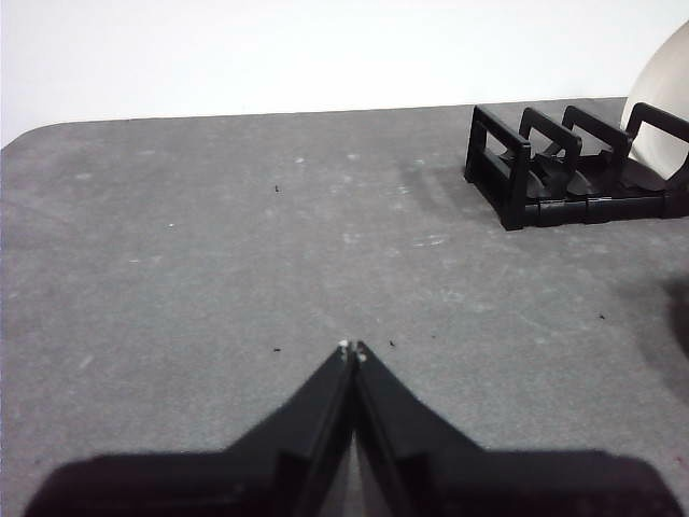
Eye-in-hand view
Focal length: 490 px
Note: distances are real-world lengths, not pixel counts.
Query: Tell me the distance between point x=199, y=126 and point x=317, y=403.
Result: Approximately 0.660 m.
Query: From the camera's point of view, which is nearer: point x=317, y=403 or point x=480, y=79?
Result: Point x=317, y=403.
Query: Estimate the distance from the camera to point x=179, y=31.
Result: Approximately 0.664 m.
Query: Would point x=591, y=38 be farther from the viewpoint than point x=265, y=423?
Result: Yep.
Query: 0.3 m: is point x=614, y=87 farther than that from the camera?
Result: Yep.
